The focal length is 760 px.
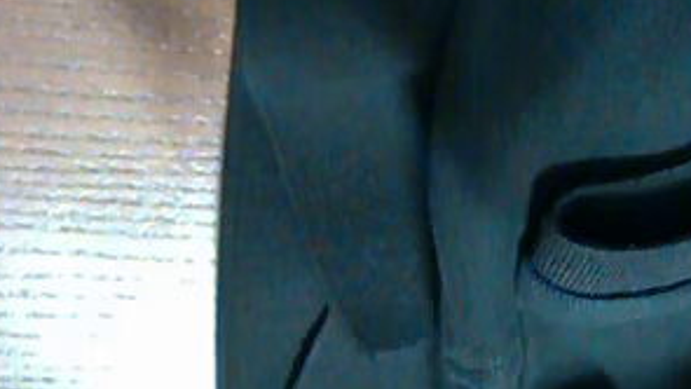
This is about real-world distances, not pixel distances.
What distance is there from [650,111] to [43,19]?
0.394 feet

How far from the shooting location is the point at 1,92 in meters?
0.15

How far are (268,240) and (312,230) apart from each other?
11mm

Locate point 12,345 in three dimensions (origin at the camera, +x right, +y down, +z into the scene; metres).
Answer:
(-0.073, 0.033, 0.168)

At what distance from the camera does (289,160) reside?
15.5 centimetres

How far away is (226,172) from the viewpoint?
16.2 cm

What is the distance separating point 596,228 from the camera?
0.16 meters

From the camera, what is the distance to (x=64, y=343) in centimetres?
17.0

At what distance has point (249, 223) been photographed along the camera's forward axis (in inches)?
6.47

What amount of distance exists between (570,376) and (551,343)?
12 millimetres

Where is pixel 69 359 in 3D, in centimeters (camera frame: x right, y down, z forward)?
(-6.2, 3.7, 17.1)

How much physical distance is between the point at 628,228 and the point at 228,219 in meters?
0.09

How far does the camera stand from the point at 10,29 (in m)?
0.15

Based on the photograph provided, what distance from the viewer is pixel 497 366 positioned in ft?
0.54

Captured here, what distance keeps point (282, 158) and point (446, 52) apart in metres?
0.04

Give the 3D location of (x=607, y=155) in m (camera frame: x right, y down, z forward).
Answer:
(0.054, -0.008, 0.155)

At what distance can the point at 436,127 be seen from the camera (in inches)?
5.80
